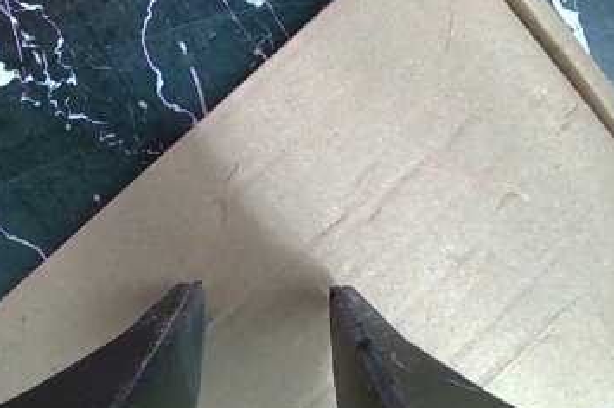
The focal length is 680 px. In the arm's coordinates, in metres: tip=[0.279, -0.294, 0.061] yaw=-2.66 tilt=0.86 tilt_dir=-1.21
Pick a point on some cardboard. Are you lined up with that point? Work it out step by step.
Cardboard: at (431, 154)
Where the gripper would land if lowered vertically: (264, 300)
Offset right in the image: about 0.037 m
Offset up in the image: about 0.032 m
Image right, in the arm's axes = (cos(yaw), sin(yaw)) = (cos(-2.66), sin(-2.66)) = (-0.886, -0.463)
Image up, in the arm's axes = (-sin(yaw), cos(yaw)) = (0.463, -0.886)
Move = offset right * image right + offset up * image up = 0.037 * (-0.886, -0.463) + 0.032 * (0.463, -0.886) = (-0.018, -0.045) m
Target = tip + move = (0.279, -0.294) + (-0.018, -0.045) = (0.261, -0.339) m
Length of the move = sqrt((-0.018)^2 + (-0.045)^2) = 0.048 m
Lined up (within 0.02 m)? 0.048 >= 0.02, so no
